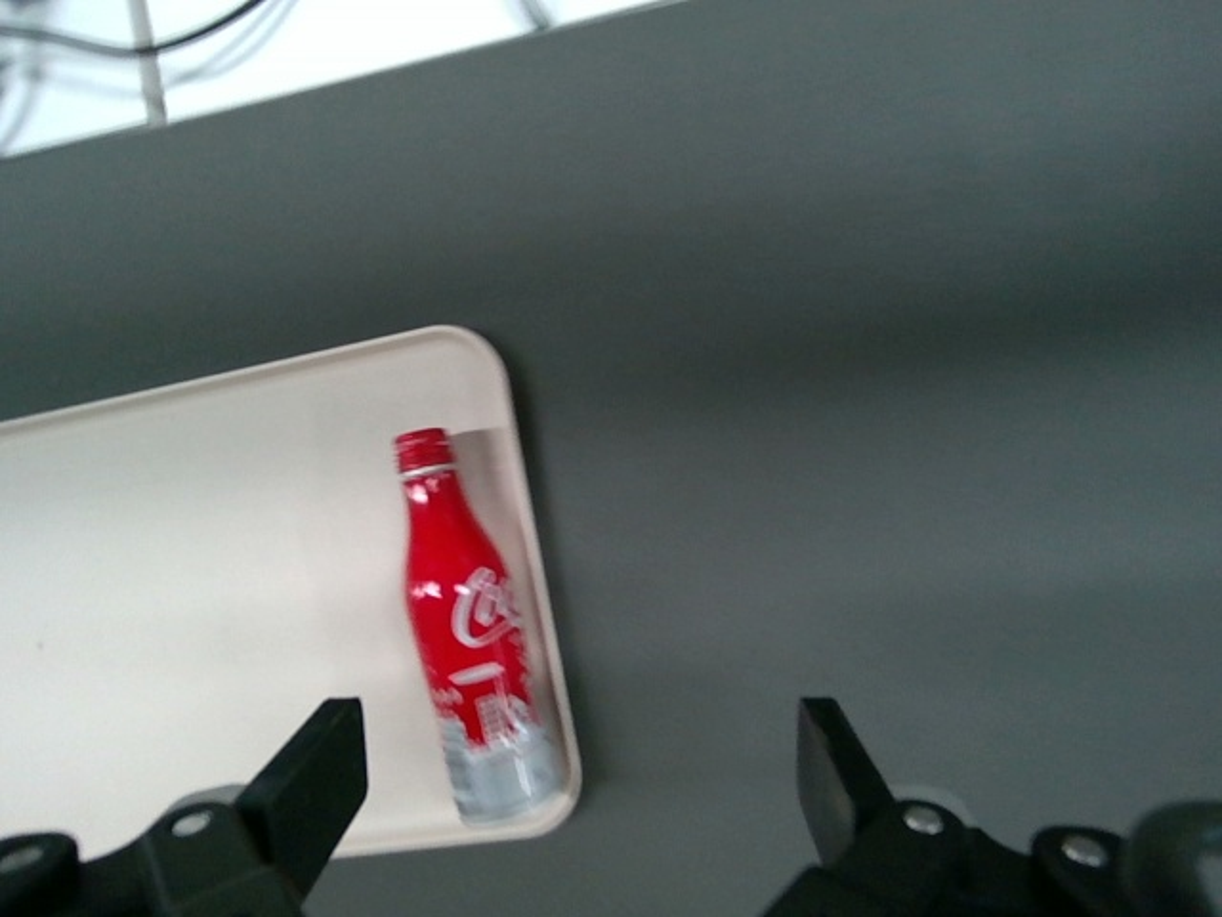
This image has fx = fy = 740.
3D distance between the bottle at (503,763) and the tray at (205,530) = 0.22m
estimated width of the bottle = 0.05m
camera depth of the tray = 0.42m
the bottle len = 0.20m
